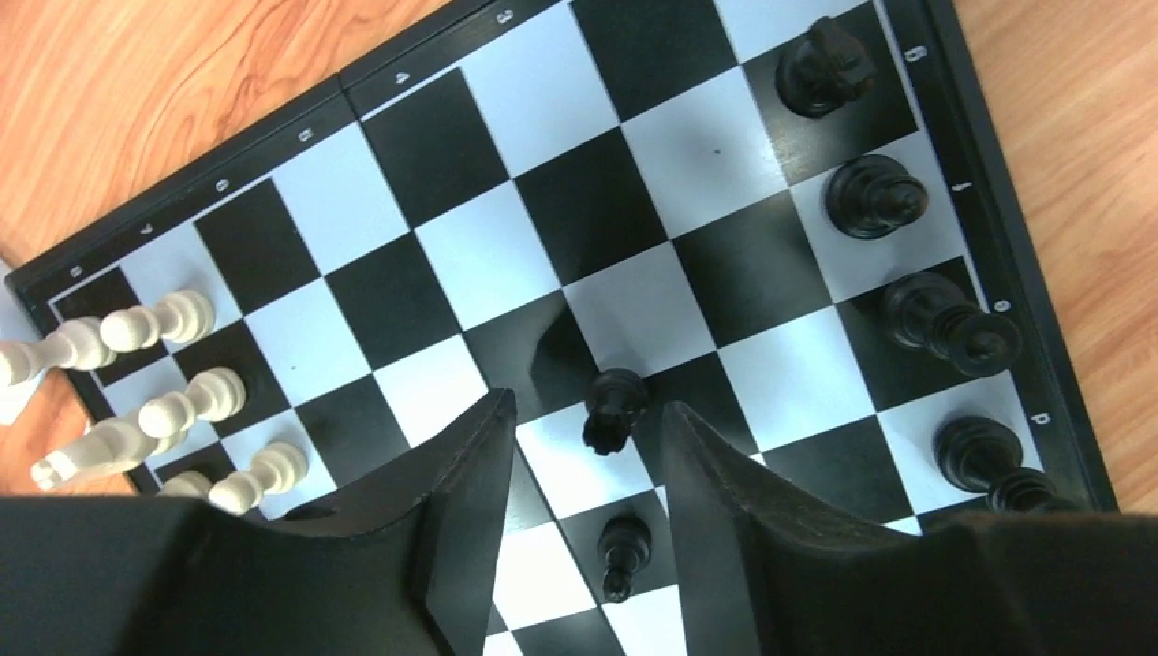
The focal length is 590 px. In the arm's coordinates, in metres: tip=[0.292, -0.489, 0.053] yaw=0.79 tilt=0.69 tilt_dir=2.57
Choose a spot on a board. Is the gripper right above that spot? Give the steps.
Board: pixel (520, 215)
Spot straight below the gripper: (586, 407)
Error right in the picture ≈ -0.021 m
Error up in the picture ≈ 0.047 m
Picture right, in the arm's axes = (cos(yaw), sin(yaw)) = (cos(0.79), sin(0.79)) = (0.704, 0.710)
Picture up, in the arm's axes = (-sin(yaw), cos(yaw)) = (-0.710, 0.704)
Move = error right × picture right + error up × picture up = -0.021 × (0.704, 0.710) + 0.047 × (-0.710, 0.704) = (-0.048, 0.018) m
New position = tip + move = (0.292, -0.489) + (-0.048, 0.018) = (0.244, -0.471) m
Distance to move = √((-0.048)² + 0.018²) = 0.051 m
Lined up (within 0.02 m)? 0.051 ≥ 0.02, so no
